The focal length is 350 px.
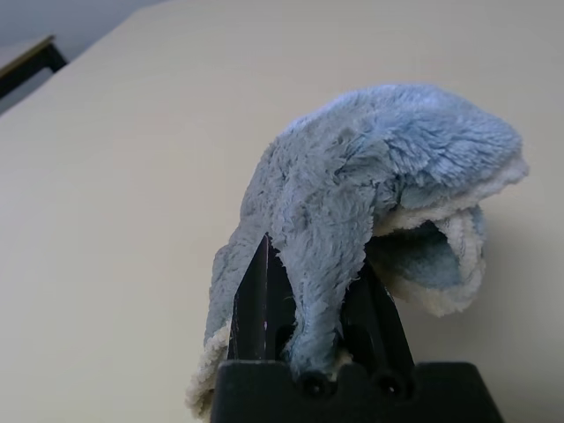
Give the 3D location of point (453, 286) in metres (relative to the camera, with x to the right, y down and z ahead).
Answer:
(0.054, 0.023, 0.105)

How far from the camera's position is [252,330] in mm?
80

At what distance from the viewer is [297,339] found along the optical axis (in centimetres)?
7.9

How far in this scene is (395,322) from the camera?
0.262ft

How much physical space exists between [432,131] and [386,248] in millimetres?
45

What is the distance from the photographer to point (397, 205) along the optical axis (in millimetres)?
96

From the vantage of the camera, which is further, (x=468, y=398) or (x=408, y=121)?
(x=408, y=121)

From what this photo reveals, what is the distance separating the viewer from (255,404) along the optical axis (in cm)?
5.7

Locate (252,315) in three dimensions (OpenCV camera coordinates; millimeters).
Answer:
(-6, 25, 84)

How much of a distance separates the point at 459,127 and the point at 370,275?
45mm

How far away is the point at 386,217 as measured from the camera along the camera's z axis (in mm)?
98

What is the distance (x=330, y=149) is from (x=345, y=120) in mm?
14

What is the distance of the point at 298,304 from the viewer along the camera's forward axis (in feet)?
0.27

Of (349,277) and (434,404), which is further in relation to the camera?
(349,277)

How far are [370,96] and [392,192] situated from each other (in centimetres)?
3.4

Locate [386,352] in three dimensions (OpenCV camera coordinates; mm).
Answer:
(23, 30, 73)

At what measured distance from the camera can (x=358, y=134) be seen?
93mm

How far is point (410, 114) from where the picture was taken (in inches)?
3.63

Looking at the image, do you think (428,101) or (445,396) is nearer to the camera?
(445,396)

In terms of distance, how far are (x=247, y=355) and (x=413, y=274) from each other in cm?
6.4
